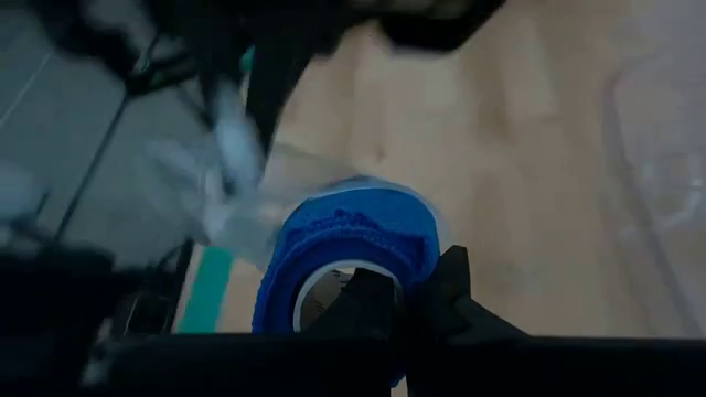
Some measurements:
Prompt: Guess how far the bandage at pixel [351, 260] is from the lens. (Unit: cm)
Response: 8.7

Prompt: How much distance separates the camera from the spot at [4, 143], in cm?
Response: 266.7

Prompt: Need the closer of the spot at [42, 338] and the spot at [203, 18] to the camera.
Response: spot at [203, 18]

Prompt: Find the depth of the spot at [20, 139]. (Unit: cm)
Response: 262.3

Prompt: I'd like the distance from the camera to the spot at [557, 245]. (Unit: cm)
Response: 28.4

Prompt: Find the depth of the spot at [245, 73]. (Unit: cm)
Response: 9.6

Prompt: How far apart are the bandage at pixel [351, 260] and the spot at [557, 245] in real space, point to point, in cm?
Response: 25.6

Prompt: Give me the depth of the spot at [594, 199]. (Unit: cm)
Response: 28.9

